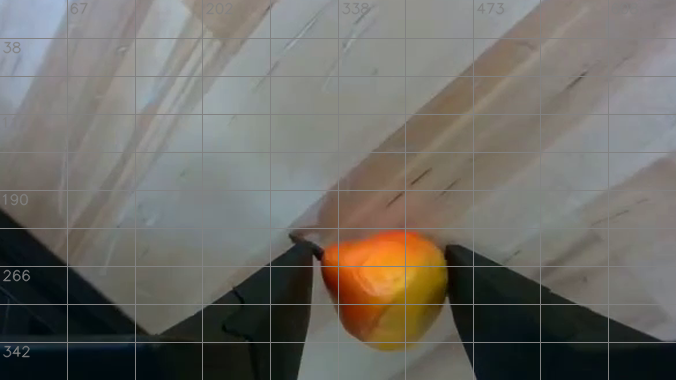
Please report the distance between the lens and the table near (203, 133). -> 11.0 centimeters
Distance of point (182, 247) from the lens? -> 13.1 centimeters
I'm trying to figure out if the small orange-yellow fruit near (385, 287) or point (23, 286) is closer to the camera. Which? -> the small orange-yellow fruit near (385, 287)
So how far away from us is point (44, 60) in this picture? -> 11.3 centimeters
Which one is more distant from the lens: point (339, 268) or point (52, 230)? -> point (52, 230)
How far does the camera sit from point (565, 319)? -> 6.2 centimeters
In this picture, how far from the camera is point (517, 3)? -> 7.9 centimeters
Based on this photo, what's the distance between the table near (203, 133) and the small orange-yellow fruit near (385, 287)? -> 6.8 centimeters
